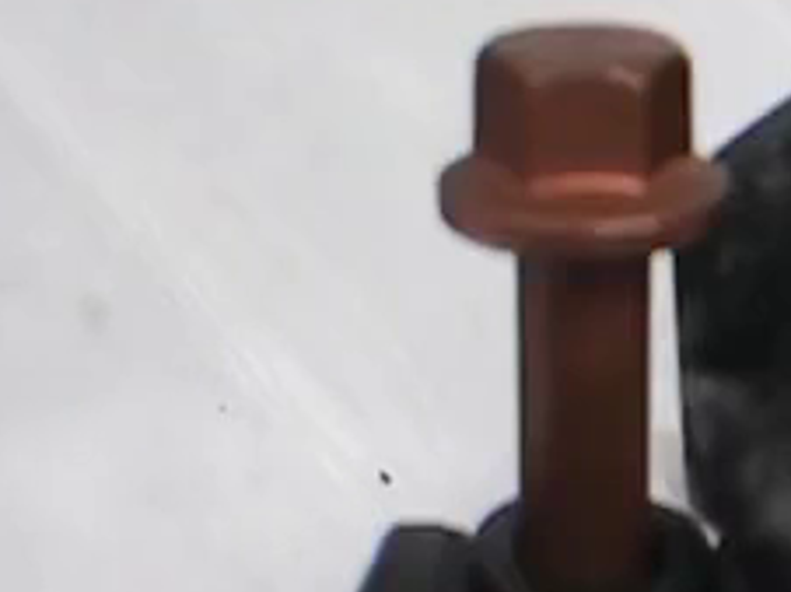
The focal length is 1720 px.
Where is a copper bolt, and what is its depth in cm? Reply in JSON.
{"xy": [586, 183], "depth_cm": 9.0}
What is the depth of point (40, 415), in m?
0.355
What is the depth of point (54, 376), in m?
0.362
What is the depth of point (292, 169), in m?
0.439
